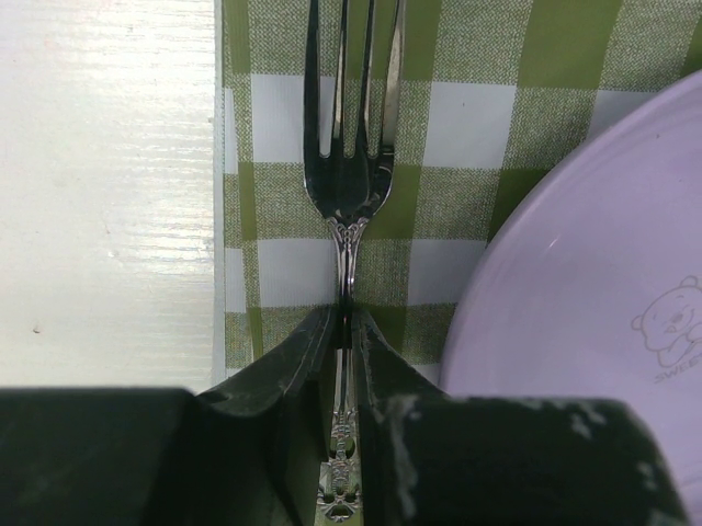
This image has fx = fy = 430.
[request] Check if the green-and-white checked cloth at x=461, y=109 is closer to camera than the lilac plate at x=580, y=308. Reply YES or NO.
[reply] YES
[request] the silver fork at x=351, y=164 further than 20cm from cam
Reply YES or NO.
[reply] NO
